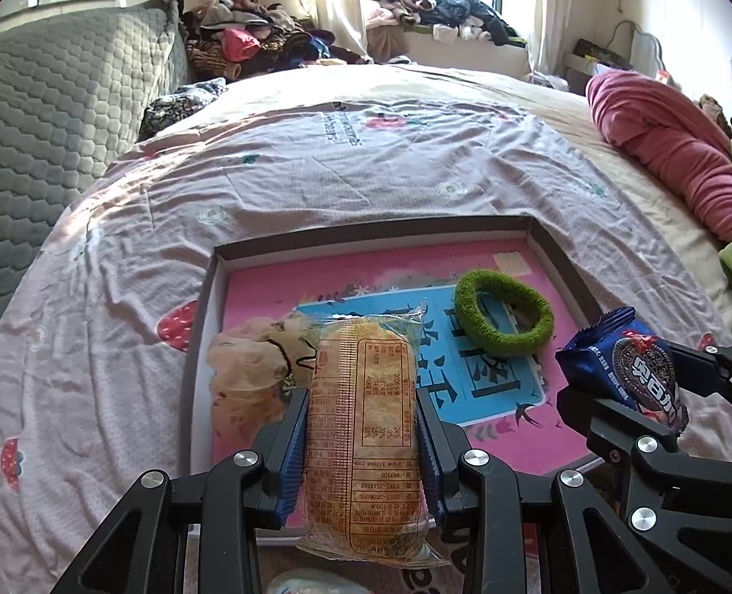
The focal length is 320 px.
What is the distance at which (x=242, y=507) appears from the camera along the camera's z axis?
0.058 metres

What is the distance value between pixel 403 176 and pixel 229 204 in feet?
0.683

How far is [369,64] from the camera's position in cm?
162.1

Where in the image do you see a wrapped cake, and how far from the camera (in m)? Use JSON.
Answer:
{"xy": [364, 426], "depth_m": 0.099}

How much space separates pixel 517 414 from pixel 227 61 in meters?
1.628

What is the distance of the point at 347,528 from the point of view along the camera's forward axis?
7.9 cm

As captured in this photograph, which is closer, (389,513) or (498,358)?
(389,513)

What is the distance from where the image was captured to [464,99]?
69.8 cm

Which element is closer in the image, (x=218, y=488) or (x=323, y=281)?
(x=218, y=488)

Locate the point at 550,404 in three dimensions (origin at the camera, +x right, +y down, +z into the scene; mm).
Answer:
(131, 74, 191)

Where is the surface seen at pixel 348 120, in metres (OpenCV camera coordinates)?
(-0.031, -0.327, 0.529)

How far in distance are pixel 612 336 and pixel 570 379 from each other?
0.028 meters

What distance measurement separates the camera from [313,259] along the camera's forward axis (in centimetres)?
28.4

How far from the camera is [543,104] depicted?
806mm

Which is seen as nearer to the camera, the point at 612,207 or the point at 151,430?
the point at 151,430

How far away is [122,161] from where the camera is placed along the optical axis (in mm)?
492

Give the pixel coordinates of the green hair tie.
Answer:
(505, 317)

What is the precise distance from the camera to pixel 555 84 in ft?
5.852

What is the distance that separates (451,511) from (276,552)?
0.143m
